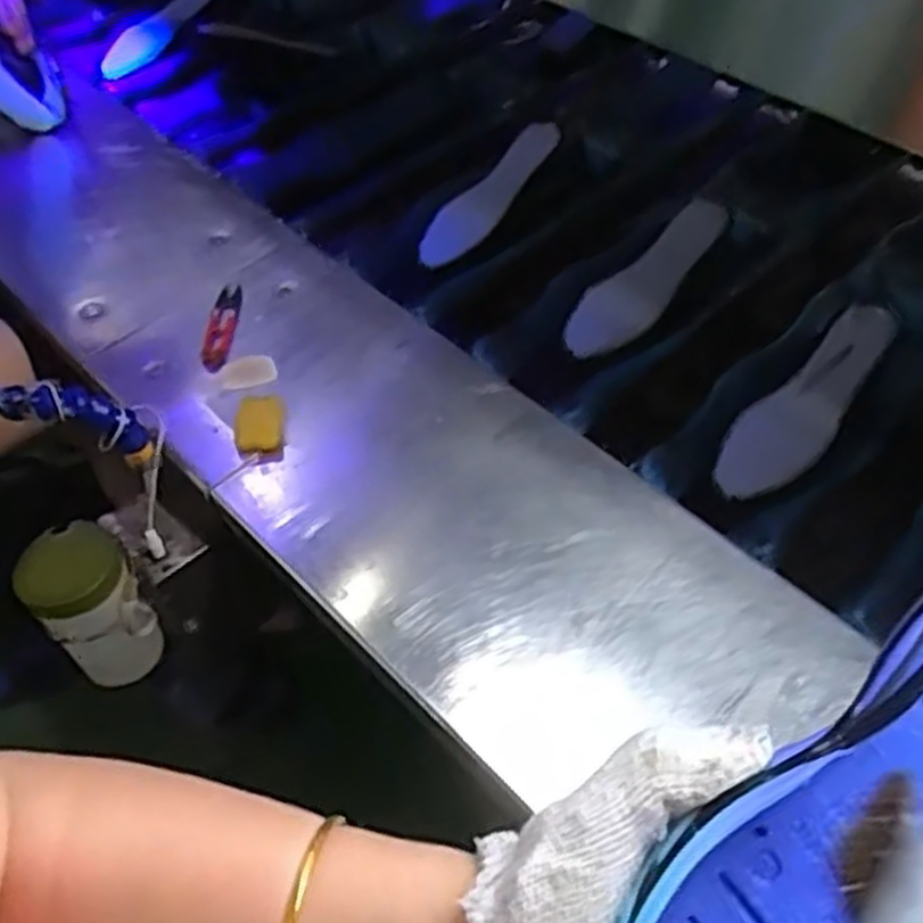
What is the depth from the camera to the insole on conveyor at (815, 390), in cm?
73.9
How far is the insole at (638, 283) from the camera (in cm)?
84.9
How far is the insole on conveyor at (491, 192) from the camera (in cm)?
94.4
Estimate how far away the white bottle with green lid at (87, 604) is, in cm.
71.9
